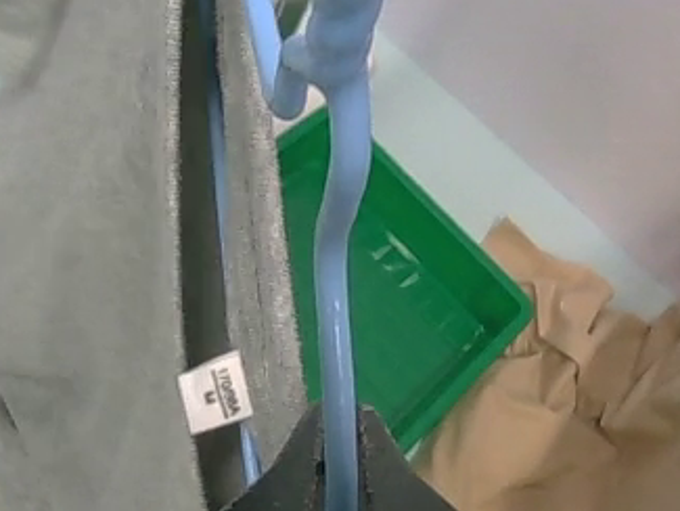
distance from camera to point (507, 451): 63.6 cm
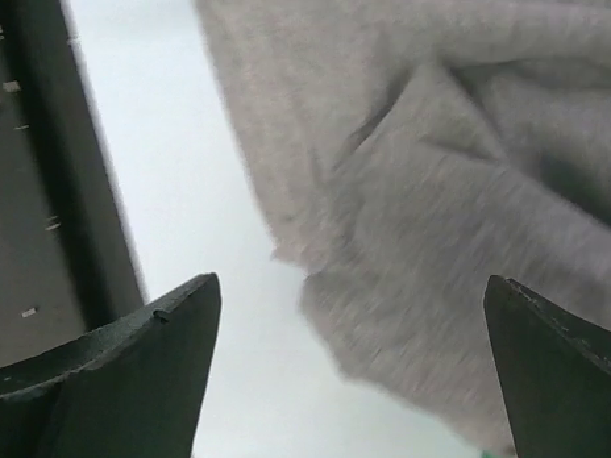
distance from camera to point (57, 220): 30.8 cm
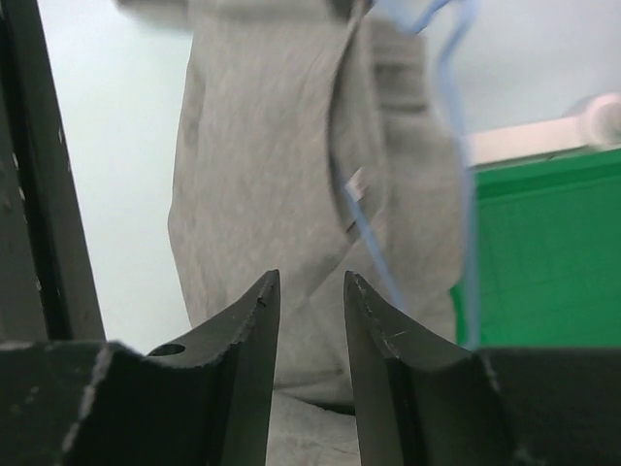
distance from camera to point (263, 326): 10.1 cm
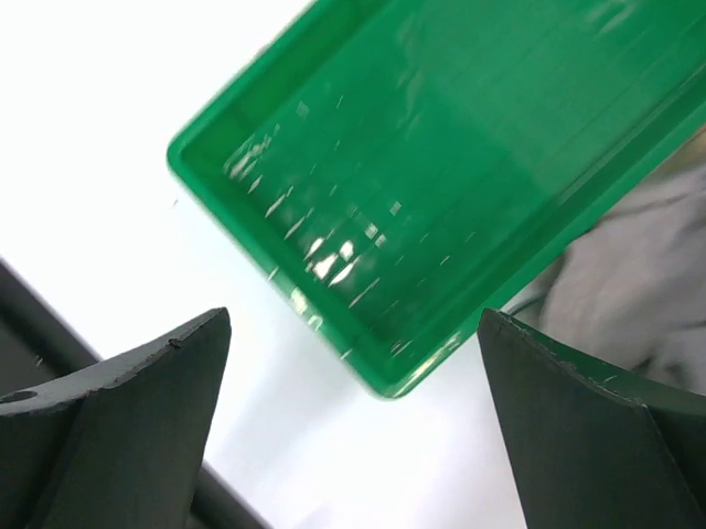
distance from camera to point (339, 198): 36.2 cm
